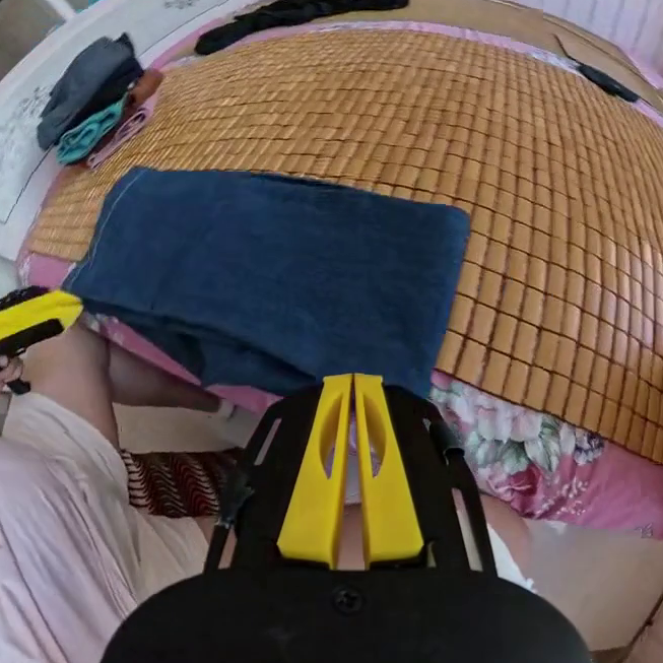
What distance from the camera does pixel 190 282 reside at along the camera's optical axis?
34.1 centimetres

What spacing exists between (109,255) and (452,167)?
1.854 ft

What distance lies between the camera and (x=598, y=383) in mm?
228

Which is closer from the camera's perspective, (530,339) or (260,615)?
(260,615)

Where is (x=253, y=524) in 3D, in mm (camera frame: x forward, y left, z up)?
(58, 20, -46)

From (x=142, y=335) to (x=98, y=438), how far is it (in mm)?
178

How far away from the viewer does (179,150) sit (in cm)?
50.8

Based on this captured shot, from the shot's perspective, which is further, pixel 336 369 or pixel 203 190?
pixel 203 190

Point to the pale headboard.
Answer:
(14, 134)

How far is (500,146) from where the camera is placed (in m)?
0.340

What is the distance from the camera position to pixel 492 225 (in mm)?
305

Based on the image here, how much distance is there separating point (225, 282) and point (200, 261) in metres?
0.062

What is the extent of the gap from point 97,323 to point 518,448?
2.163ft

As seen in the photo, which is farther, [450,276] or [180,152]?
[180,152]

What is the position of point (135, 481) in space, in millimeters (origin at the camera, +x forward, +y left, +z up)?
(372, 338, -237)

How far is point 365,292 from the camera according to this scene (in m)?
0.285

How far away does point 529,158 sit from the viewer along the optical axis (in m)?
0.321

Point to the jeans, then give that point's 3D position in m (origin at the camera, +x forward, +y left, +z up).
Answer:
(267, 265), at (0.322, 0.073, 0.076)

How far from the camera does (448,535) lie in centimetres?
5.1
